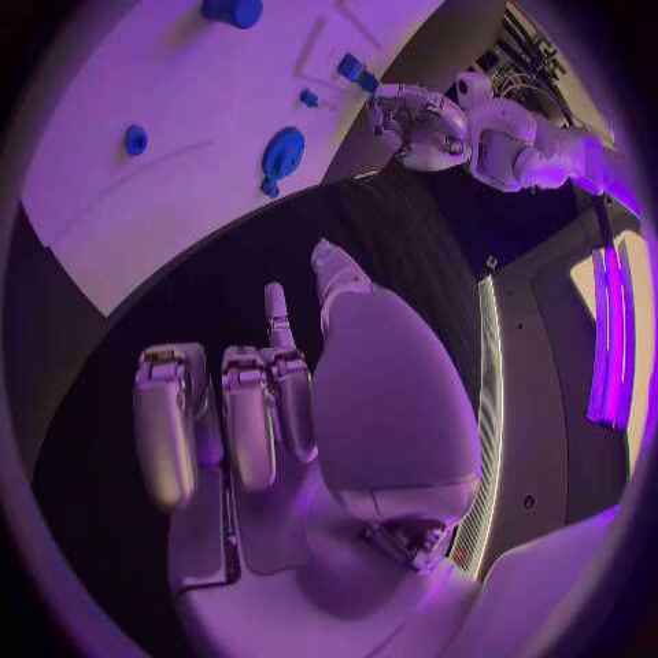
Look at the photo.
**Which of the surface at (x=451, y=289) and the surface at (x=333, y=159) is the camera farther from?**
The surface at (x=451, y=289) is more distant.

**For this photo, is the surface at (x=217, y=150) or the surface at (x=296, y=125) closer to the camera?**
Closer: the surface at (x=217, y=150)

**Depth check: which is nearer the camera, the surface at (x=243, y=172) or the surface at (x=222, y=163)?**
The surface at (x=222, y=163), it seems.

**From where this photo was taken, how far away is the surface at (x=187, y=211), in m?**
The surface at (x=187, y=211) sits about 0.14 m away.

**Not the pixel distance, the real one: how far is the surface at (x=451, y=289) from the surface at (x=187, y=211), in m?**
That's roughly 1.52 m.

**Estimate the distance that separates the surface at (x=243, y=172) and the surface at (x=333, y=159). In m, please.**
approx 0.21 m

